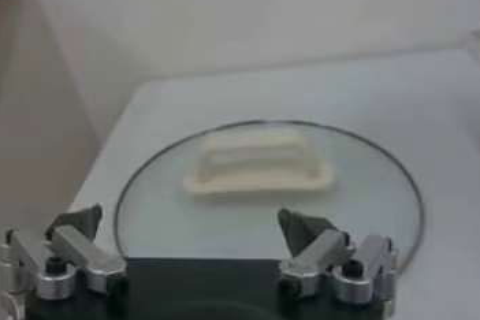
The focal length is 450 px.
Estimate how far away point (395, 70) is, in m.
0.612
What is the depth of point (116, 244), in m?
0.421
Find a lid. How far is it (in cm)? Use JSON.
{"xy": [174, 223], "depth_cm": 42.9}
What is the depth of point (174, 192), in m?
0.470
